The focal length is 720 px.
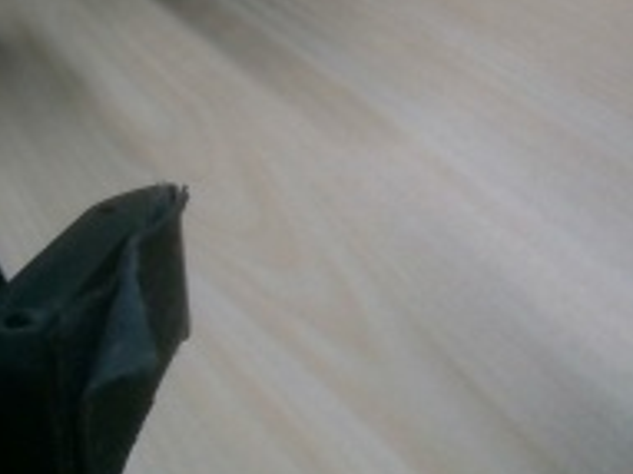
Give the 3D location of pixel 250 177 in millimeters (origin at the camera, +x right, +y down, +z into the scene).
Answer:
(-18, -17, 208)

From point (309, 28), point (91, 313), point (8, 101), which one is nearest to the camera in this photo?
point (91, 313)

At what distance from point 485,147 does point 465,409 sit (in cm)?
6.7

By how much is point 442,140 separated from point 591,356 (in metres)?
0.069

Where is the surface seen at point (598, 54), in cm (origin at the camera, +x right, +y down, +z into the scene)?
(7.5, -4.8, 18.3)

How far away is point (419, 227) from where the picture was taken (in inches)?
7.02

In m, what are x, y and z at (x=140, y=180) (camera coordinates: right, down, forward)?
(-0.053, -0.017, 0.223)

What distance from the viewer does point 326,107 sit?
0.210 m

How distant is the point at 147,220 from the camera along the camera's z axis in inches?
3.48

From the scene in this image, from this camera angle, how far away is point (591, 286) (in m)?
0.154

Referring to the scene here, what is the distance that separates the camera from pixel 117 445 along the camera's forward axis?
78 millimetres

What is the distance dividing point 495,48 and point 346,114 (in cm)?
4.6

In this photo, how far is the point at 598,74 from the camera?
17.9 cm

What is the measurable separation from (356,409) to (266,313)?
35 millimetres

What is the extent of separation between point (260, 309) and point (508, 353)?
0.063 metres

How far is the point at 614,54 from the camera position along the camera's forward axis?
0.593 ft

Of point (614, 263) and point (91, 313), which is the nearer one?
point (91, 313)

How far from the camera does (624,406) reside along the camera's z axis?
0.141 m

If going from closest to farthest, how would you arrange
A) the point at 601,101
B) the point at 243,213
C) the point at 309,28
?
the point at 601,101 < the point at 243,213 < the point at 309,28

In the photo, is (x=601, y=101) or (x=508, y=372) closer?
(x=508, y=372)

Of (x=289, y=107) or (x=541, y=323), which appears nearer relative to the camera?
(x=541, y=323)

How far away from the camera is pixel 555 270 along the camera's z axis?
0.159m

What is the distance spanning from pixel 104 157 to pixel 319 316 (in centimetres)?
10.0
